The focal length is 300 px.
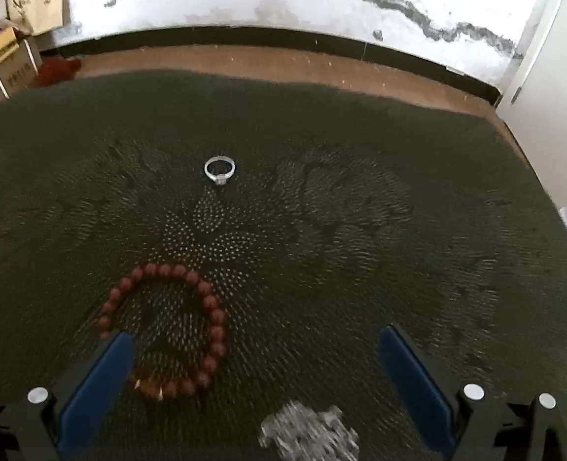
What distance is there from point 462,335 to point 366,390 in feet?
0.224

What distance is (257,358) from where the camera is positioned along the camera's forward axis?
12.8cm

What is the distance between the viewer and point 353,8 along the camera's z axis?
1.048 m

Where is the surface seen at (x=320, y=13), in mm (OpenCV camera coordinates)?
(186, -963, 1082)

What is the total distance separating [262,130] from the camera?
0.211m

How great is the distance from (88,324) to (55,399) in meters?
0.077

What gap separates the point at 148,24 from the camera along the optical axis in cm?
108.9

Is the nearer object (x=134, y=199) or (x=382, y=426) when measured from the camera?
(x=382, y=426)

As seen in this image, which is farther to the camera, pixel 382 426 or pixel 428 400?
pixel 382 426

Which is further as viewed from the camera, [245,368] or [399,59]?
[399,59]

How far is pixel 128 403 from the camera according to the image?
10.7cm

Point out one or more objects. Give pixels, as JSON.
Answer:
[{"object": "ring", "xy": [219, 169]}, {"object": "bracelet", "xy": [177, 332]}]

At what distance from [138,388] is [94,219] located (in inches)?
4.07

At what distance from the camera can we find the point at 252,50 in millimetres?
1206

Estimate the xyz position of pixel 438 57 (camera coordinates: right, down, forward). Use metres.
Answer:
(0.781, -0.860, 1.176)

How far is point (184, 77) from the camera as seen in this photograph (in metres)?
0.245

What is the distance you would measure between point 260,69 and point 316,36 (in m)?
0.348

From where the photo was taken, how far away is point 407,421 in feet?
0.384
